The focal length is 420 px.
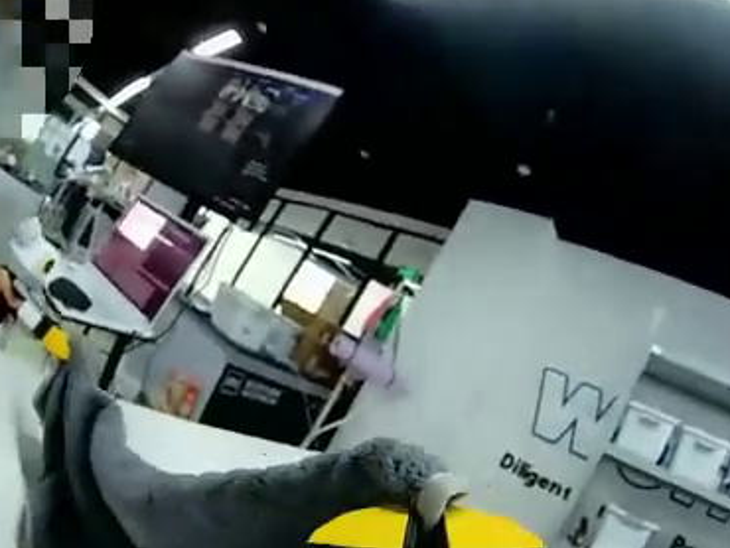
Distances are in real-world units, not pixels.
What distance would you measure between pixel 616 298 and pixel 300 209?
4165mm

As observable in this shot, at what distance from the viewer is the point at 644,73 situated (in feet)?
5.147

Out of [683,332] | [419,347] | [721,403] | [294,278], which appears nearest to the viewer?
[721,403]

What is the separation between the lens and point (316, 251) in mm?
5020

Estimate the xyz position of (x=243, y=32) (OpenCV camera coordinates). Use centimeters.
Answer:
(-109.6, -209.6, 307.9)

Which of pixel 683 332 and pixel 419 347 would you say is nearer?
pixel 683 332

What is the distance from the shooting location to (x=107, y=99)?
5.672 meters

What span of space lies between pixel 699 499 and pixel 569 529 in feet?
2.825

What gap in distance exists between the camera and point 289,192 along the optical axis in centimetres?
589.1

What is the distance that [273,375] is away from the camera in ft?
8.350

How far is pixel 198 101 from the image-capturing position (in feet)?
3.067

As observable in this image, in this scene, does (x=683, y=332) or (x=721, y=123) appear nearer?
(x=721, y=123)

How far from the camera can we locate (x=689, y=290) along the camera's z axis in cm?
225.6

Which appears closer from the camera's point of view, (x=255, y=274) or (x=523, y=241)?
(x=523, y=241)

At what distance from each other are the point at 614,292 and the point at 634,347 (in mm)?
427

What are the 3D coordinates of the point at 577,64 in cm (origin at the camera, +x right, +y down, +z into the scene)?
(106.8, -114.7, 180.2)

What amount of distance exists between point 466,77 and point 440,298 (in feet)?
5.263

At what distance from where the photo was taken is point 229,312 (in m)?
2.547

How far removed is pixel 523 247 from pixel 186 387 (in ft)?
8.358

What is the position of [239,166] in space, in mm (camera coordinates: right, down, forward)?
(-264, -227, 831)

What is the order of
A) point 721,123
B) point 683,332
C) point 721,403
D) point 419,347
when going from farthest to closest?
1. point 419,347
2. point 683,332
3. point 721,403
4. point 721,123

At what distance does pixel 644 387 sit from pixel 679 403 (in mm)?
269

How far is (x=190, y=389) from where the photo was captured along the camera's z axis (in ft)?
7.534
